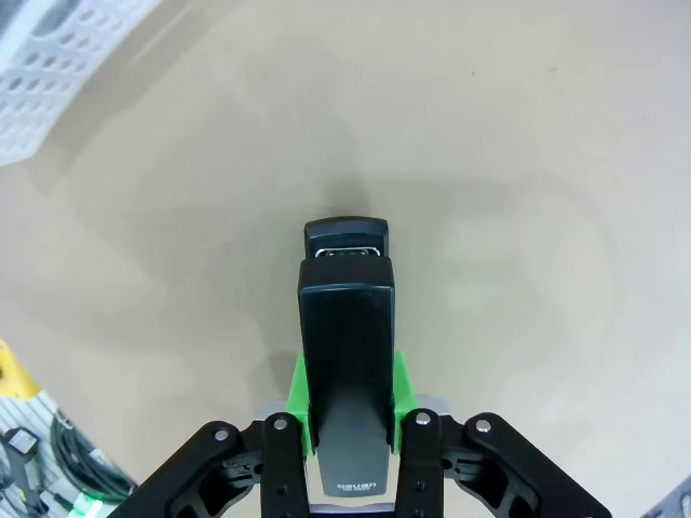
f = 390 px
1. At what distance from the camera does the surface at (151, 500) appear? Round it.
0.07 m
2. What distance is the stapler at (346, 325) from the camera at? Round it.
0.11 m
3. Kindly provide the distance between the surface at (156, 491) and the stapler at (346, 325). Round it.
0.07 m
4. How far is the surface at (585, 322) from the surface at (639, 37)? Round it.
0.16 m
5. Does the surface at (601, 217) lie beyond 0.07 m of the camera? (Y/N)
Y
